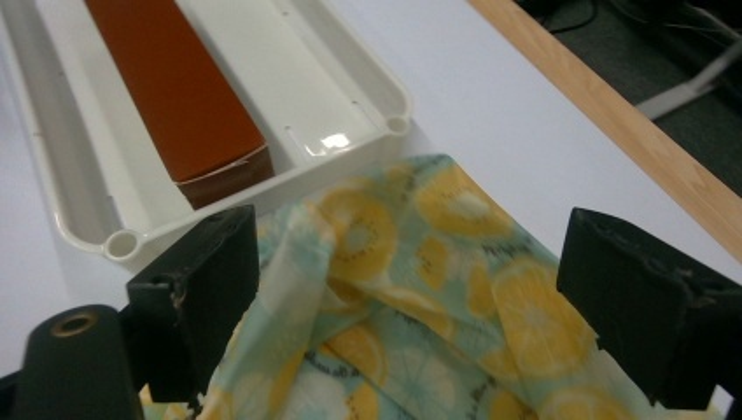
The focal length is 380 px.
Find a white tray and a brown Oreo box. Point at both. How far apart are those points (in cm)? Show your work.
White tray: at (326, 100), depth ≈ 28.6 cm
Brown Oreo box: at (207, 137), depth ≈ 19.1 cm
Difference in the image plane ≈ 6.7 cm
Depth difference = 28.6 − 19.1 = 9.5 cm
Distance = √(difference in the image plane² + depth difference²) = √(6.7² + 9.5²) = 11.6 cm
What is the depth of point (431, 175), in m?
0.18
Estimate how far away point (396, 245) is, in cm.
20.3
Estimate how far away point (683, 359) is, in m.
0.06
